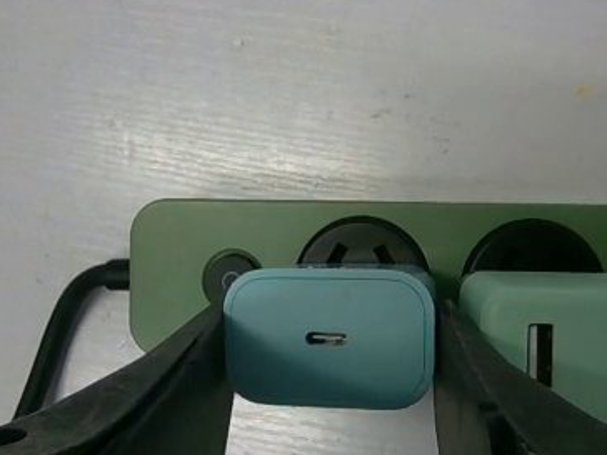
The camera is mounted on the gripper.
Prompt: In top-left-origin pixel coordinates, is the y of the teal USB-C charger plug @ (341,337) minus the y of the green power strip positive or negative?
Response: positive

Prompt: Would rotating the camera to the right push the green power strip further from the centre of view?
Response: yes

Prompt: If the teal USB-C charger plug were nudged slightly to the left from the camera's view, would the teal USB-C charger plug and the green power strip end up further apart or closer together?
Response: closer together

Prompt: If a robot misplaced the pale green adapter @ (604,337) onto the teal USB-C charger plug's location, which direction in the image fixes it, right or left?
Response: right

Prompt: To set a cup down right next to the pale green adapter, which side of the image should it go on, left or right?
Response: right

